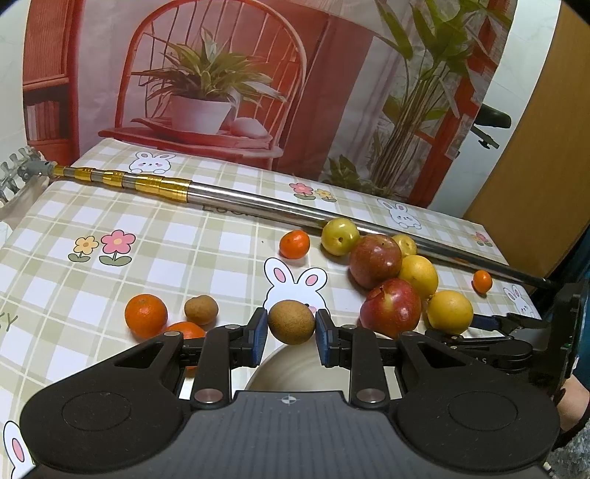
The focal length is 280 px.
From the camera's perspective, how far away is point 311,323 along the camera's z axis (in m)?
0.147

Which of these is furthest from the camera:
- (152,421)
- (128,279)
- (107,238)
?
(107,238)

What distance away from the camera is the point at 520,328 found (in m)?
0.229

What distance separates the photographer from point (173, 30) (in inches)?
15.61

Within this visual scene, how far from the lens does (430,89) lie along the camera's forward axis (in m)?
0.547

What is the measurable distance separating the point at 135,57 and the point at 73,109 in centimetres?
20.5

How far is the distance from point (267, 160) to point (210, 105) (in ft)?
0.665

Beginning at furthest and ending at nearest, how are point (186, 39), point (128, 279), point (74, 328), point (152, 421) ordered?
1. point (186, 39)
2. point (128, 279)
3. point (74, 328)
4. point (152, 421)

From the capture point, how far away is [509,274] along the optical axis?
1.454 ft

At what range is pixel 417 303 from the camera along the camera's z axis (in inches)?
10.13

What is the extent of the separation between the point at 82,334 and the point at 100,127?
56.6 cm

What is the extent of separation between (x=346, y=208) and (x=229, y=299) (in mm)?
274

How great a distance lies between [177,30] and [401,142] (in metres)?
0.611

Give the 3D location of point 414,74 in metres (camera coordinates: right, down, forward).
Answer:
(0.305, -0.429, 0.523)

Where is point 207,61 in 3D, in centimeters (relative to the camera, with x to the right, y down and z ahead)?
(-17.2, -39.8, 46.5)

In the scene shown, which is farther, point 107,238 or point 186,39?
point 186,39

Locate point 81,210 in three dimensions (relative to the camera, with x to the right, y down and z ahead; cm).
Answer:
(-26.9, -5.1, 28.1)

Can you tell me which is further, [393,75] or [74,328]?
[393,75]

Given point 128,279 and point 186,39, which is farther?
point 186,39

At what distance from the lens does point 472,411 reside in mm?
46

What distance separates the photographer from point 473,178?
1072 millimetres

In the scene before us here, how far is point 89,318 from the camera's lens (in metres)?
0.196

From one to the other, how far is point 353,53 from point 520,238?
0.609 m
